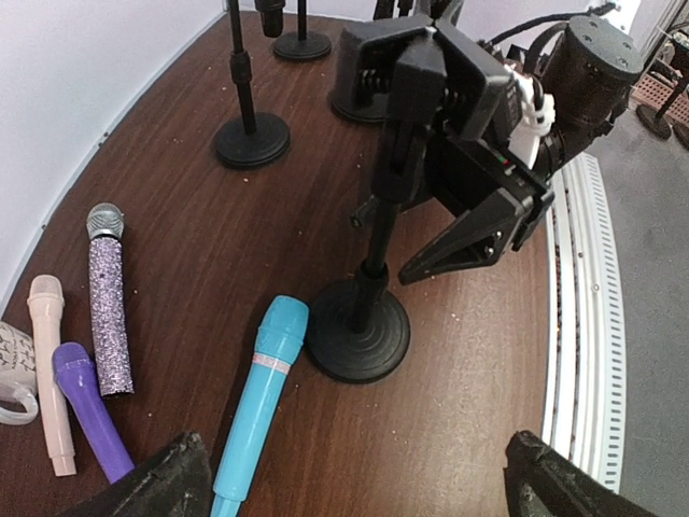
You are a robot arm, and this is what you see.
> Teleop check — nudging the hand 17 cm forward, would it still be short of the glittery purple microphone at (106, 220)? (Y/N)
Y
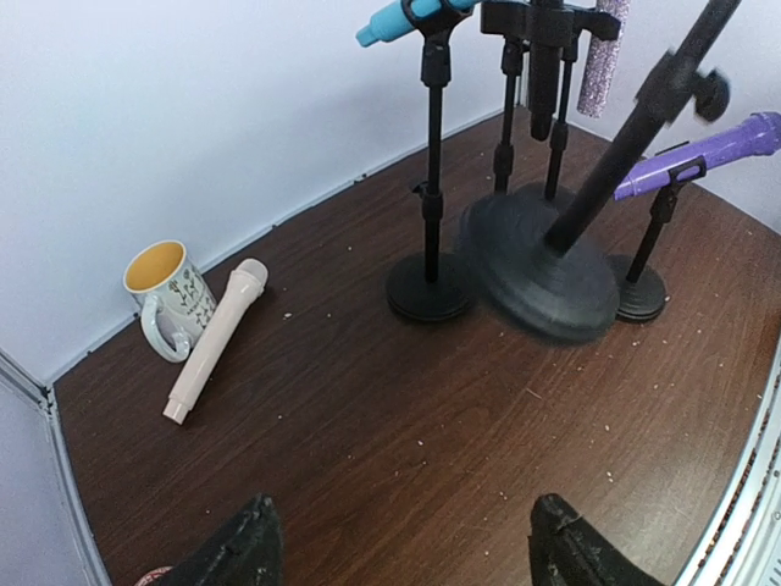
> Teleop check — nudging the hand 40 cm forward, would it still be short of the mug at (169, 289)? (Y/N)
N
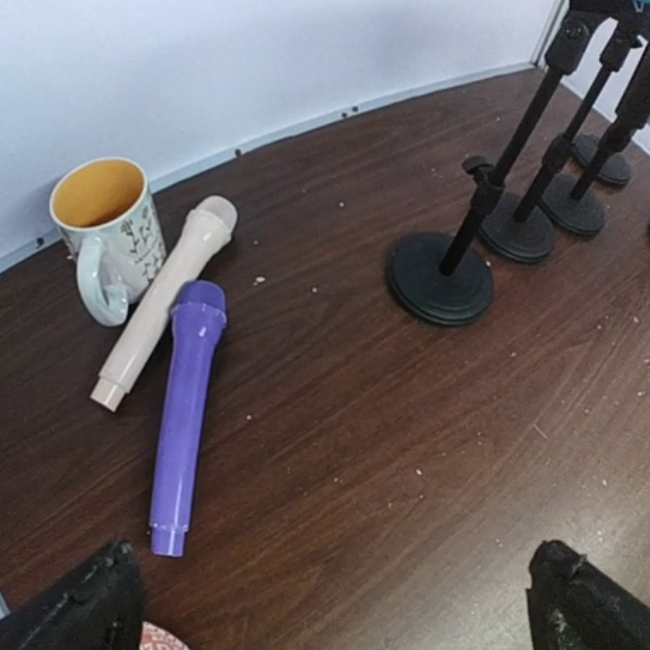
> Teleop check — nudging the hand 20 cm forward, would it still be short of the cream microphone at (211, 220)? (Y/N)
Y
